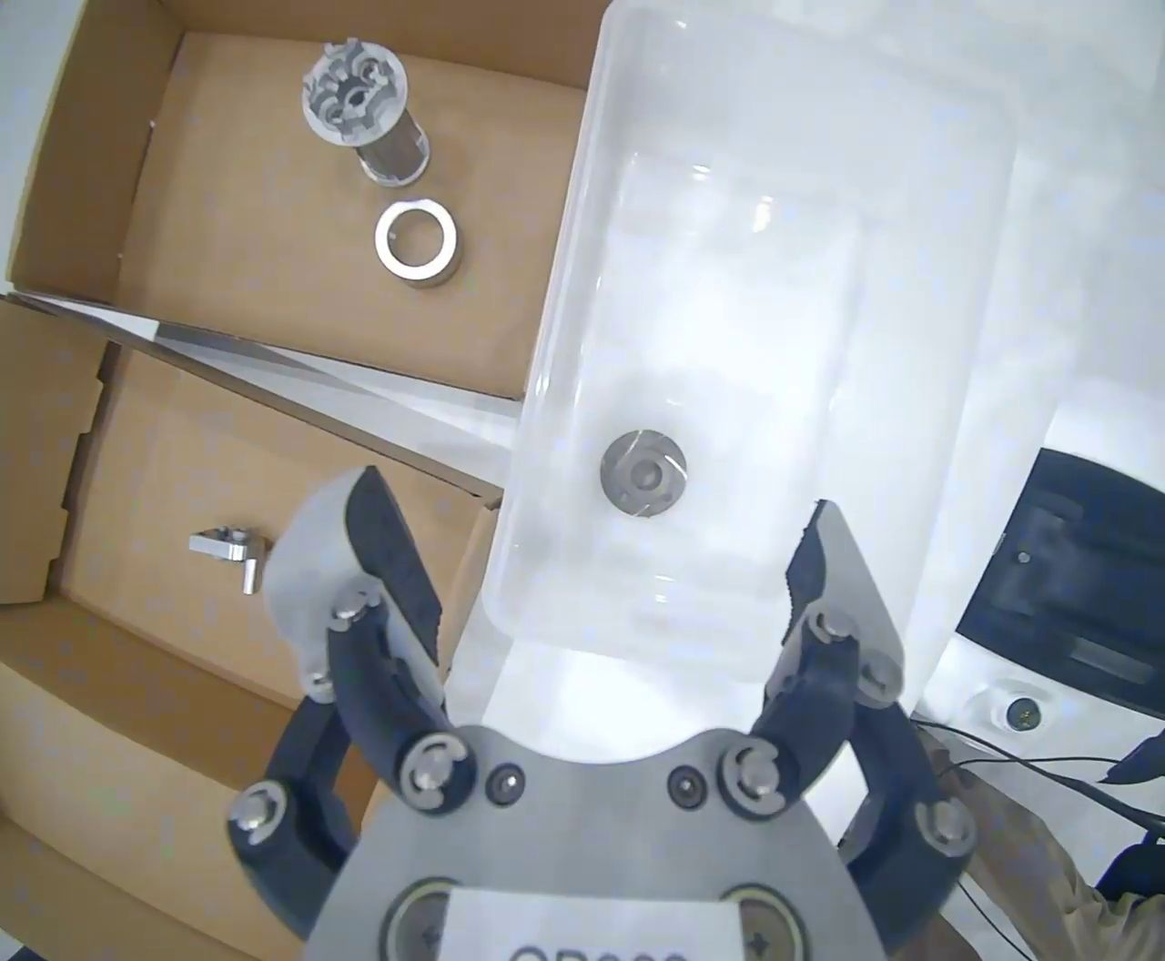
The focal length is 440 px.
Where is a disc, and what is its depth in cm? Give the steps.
Pixel: (643, 474)
Edges: (624, 434), (663, 512)
Apparent span = √((663 − 624)² + (512 − 434)²) = 87 px
Actual span ≈ 5.5 cm
Depth = focal length × actual span / apparent span = 440 × 5.5 / 87 = 27.8 cm
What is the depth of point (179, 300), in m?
0.270
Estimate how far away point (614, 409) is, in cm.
27.8
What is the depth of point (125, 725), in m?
0.231
